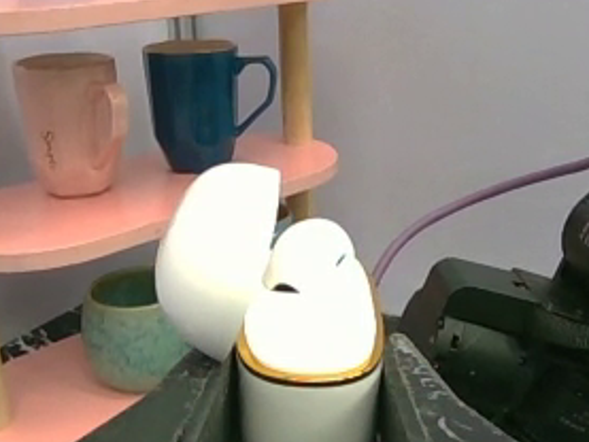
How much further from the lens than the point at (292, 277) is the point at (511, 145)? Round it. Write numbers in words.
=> Seventy-three centimetres
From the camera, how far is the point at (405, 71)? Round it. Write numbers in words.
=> Ninety centimetres
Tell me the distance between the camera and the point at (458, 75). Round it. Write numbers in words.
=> Eighty-seven centimetres
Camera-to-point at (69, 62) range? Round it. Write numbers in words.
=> Sixty-eight centimetres
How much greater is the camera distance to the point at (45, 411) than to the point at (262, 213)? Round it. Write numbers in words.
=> Fifty-six centimetres
